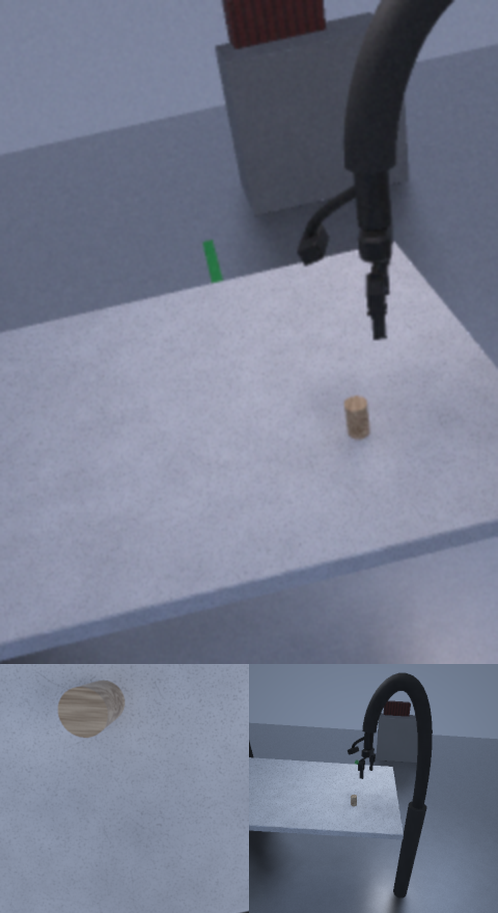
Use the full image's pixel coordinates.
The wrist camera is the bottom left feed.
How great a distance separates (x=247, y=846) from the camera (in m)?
0.264

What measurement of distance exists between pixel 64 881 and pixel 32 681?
0.597ft

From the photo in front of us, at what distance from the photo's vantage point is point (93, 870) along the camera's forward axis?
306 mm

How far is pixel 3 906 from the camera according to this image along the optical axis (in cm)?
34.5

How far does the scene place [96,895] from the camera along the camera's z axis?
1.040ft

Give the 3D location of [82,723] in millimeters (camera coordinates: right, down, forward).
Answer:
(-25, -40, 199)

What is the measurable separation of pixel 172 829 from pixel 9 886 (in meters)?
0.173

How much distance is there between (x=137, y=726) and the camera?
24.3cm

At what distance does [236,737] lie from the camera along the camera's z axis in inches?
9.05

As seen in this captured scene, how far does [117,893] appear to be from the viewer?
1.022ft

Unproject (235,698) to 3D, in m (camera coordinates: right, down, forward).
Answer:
(0.080, -0.066, 0.219)

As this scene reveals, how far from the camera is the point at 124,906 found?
0.316 m

